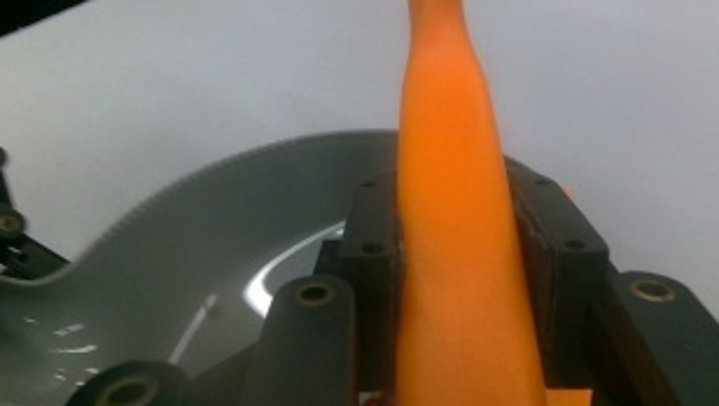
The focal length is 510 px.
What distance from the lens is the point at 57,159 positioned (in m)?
0.251

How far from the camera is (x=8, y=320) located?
0.145 metres

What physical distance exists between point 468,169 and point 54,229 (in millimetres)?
189

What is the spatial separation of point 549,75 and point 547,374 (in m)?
0.186

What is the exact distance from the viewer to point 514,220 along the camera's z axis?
9.3cm

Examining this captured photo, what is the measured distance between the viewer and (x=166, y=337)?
6.76 inches

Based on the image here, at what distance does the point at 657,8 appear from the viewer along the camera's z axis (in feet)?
0.832

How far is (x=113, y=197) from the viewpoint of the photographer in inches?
8.94

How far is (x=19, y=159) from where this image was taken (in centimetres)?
25.6

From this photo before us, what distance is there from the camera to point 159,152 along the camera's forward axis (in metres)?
0.242

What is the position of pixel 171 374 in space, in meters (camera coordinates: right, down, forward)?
(-0.022, 0.021, 0.064)

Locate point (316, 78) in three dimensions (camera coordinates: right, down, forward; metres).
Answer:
(-0.022, -0.064, 0.260)

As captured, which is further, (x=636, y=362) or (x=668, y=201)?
(x=668, y=201)

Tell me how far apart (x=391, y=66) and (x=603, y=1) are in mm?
127

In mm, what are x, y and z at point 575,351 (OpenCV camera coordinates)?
(34, 23, 78)

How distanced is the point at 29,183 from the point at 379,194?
20.7 centimetres

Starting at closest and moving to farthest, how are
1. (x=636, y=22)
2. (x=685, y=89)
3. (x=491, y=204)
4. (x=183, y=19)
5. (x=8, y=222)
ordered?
(x=491, y=204) → (x=8, y=222) → (x=685, y=89) → (x=636, y=22) → (x=183, y=19)

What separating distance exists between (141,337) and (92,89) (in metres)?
0.177

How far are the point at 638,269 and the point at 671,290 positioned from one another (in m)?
0.105

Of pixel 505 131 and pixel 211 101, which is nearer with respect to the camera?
pixel 505 131

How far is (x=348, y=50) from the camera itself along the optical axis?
0.895 ft

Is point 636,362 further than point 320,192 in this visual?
No

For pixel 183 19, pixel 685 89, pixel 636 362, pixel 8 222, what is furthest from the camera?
pixel 183 19
